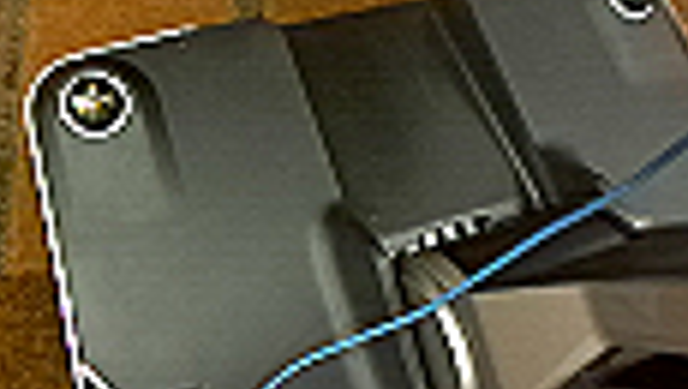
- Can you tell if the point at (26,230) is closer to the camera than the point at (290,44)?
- no
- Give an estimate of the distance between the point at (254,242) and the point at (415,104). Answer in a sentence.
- The vector from the point at (254,242) to the point at (415,104) has a length of 0.210m.
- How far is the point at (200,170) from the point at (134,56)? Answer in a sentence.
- The 3D distance between the point at (200,170) and the point at (134,56) comes to 0.113m.
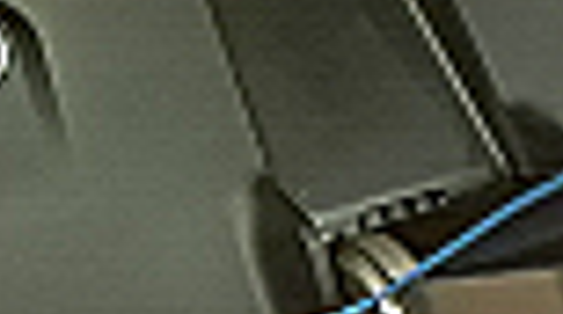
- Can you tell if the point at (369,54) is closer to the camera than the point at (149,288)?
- no
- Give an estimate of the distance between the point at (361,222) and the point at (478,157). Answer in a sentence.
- The vector from the point at (361,222) to the point at (478,157) has a length of 0.121m.
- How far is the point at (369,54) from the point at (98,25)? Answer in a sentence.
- The 3D distance between the point at (369,54) and the point at (98,25) comes to 0.210m.
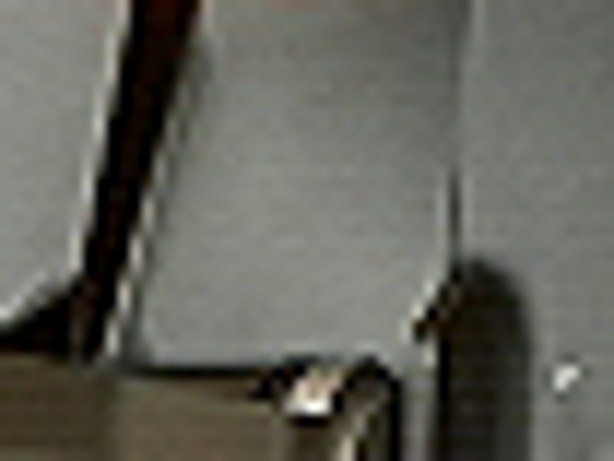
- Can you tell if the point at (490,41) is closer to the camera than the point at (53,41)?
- yes
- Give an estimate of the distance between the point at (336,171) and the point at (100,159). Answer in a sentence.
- The vector from the point at (336,171) to the point at (100,159) has a length of 0.122m.
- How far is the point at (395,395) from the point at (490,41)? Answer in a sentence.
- The 3D distance between the point at (395,395) and the point at (490,41) comes to 0.170m.
